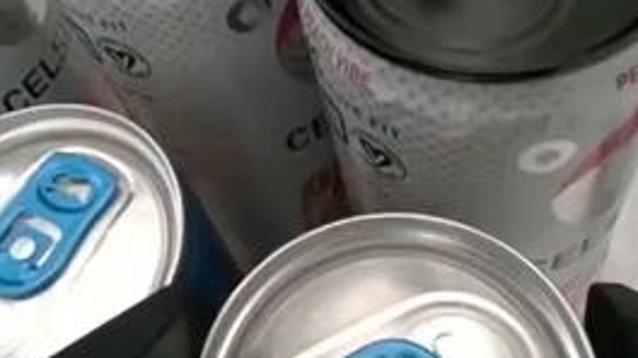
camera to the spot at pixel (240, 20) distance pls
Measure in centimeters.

12.8 centimeters

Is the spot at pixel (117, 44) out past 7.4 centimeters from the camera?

yep

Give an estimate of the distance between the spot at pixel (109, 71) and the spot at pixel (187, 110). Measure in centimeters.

1.6 centimeters

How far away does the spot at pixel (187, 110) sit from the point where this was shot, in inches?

5.7 inches

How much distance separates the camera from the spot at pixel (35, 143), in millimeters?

128 millimeters

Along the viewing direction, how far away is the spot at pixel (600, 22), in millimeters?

100 millimeters

